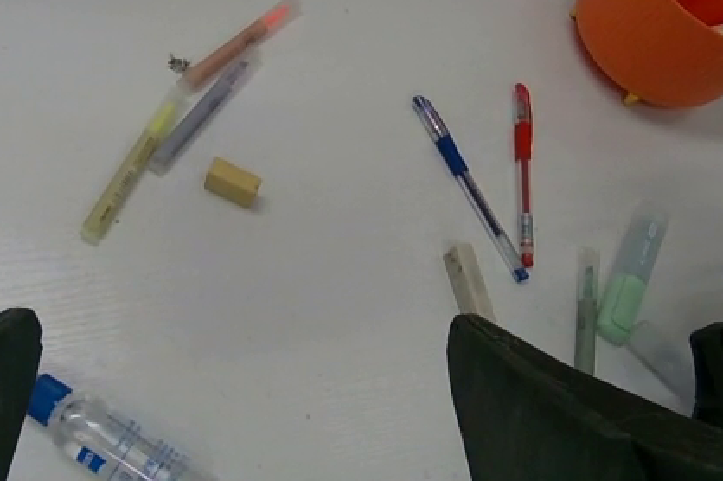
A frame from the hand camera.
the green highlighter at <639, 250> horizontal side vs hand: Right
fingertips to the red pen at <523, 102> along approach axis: 0.325 m
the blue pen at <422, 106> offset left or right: Right 0.117 m
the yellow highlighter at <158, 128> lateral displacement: Left 0.064 m
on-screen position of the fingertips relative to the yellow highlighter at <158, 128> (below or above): Below
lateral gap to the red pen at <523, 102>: Right 0.198 m
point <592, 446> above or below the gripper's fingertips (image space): Below
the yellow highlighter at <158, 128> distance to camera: 0.431 m
